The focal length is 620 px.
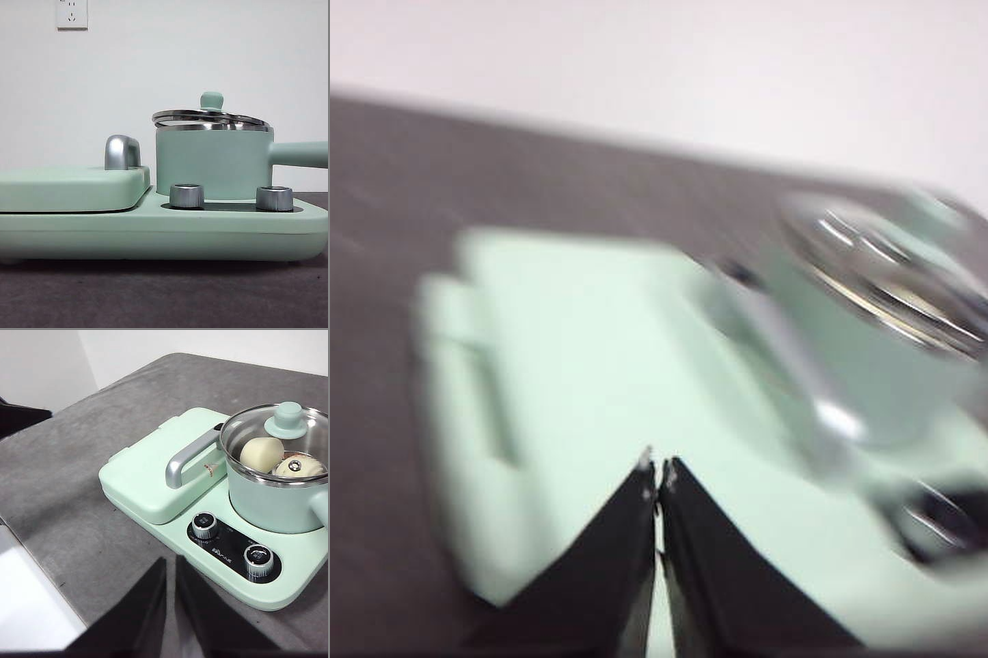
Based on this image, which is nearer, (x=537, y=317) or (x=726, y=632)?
(x=726, y=632)

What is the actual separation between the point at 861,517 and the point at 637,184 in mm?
503

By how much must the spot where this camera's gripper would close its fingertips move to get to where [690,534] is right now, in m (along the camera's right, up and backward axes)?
(0.003, 0.000, 0.033)

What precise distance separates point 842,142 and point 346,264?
2.400 ft

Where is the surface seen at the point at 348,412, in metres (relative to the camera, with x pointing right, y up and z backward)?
(-0.177, -0.047, -0.358)

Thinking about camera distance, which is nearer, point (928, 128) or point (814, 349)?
point (814, 349)

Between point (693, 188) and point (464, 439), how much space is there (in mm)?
541

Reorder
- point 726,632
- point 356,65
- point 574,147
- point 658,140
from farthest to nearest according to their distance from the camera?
point 658,140 → point 574,147 → point 356,65 → point 726,632

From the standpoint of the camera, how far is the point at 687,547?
88mm

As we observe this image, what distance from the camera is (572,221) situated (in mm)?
608

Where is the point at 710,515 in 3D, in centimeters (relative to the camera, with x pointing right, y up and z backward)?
(0.8, -2.9, -9.6)

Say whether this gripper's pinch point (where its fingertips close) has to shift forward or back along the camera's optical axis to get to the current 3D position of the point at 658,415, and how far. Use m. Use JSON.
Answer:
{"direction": "forward", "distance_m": 0.184}

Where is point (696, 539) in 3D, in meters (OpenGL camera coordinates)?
(0.005, -0.030, -0.089)

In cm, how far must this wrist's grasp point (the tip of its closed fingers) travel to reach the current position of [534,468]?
15.5

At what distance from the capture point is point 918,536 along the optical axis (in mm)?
337

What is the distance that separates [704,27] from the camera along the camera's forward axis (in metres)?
0.726

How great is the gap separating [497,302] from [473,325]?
1.9cm

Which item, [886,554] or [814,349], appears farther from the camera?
[814,349]

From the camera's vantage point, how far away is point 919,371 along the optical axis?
35.0cm

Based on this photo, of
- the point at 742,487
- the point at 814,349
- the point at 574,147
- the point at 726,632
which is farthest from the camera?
the point at 574,147

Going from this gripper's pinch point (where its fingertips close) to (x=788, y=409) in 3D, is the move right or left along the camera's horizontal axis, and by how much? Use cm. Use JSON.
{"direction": "right", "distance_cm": 6.5}

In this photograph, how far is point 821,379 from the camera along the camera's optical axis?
314 millimetres

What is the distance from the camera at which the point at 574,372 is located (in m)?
0.313

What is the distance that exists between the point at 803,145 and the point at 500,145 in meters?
0.453

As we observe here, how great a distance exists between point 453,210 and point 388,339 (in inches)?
7.13

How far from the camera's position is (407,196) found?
0.548m

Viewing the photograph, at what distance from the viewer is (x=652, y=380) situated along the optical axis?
326 millimetres
